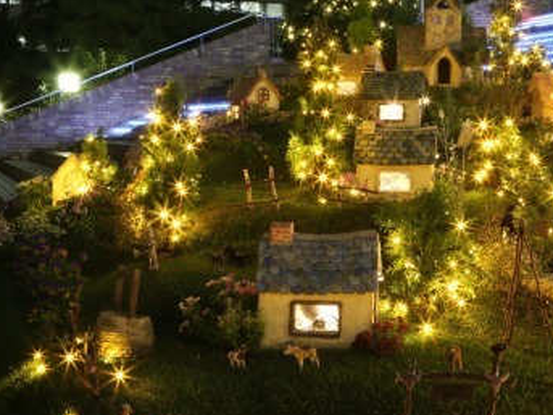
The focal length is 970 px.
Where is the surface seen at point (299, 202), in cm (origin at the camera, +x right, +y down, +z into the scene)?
(31, -7, 1318)

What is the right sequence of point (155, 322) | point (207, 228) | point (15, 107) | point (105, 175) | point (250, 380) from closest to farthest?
point (250, 380), point (155, 322), point (207, 228), point (105, 175), point (15, 107)

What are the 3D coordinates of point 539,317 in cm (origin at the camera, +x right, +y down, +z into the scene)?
(258, 108, 929)

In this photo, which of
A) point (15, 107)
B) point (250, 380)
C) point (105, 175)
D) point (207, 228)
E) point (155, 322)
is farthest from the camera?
point (15, 107)

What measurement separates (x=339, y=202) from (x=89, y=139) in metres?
4.46

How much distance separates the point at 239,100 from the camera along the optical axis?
19.9m

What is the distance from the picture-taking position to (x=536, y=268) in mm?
9420

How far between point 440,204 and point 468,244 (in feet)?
1.66

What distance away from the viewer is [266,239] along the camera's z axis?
9019 millimetres

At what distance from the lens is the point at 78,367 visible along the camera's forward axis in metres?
8.62

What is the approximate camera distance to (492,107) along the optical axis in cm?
1554

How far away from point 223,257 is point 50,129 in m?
16.3

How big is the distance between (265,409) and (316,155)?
21.8 feet

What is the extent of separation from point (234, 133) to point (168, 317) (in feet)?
26.7

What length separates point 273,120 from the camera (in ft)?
61.5

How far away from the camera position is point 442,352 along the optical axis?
8.65m

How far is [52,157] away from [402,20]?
958 centimetres

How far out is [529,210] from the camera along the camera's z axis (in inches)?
424

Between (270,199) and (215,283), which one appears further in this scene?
(270,199)

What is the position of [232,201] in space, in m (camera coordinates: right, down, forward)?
(-0.61, -0.09, 13.83)

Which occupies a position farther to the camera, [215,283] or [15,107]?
[15,107]

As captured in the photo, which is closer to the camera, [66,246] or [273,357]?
[273,357]

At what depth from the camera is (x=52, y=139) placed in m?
26.5
